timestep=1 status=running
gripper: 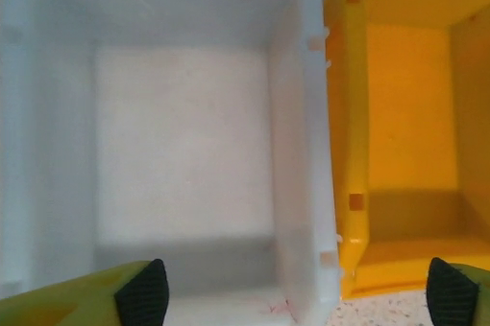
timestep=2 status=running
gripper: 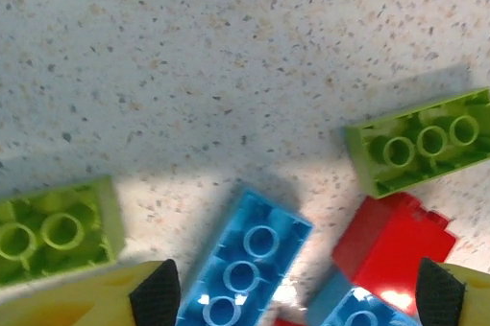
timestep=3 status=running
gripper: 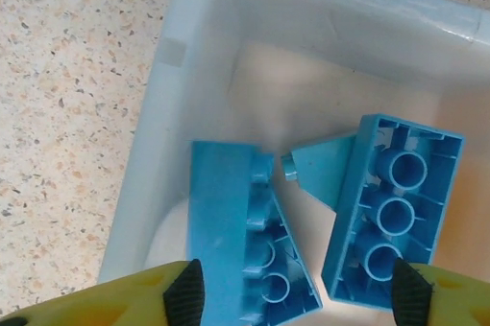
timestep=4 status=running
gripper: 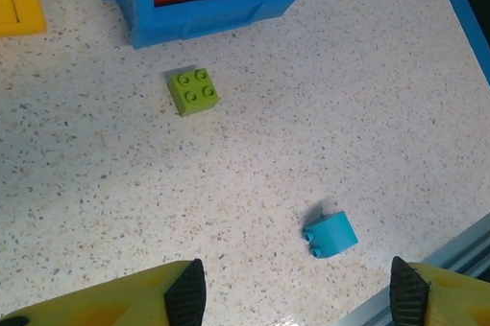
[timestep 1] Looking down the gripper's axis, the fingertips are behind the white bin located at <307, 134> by 7.2 centimeters.
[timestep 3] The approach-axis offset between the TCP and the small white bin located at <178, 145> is 2.6 centimeters.
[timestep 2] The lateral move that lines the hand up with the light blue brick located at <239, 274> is 2.4 centimeters to the left.
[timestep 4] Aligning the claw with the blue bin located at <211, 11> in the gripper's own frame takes 7.1 centimeters to the left and 3.2 centimeters up.
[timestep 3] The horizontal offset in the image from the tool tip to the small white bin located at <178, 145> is 3.4 centimeters to the left.
